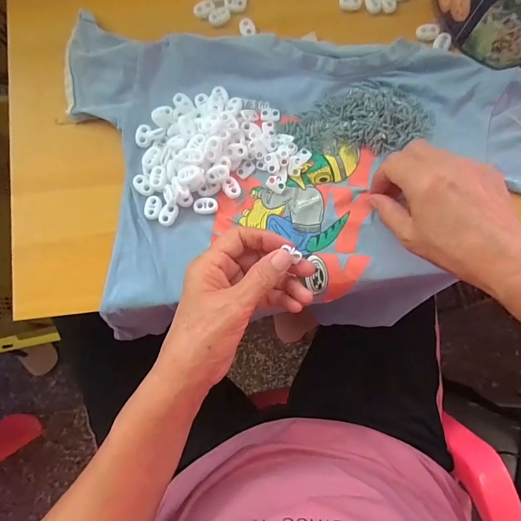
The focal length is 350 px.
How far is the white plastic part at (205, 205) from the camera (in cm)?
32.7
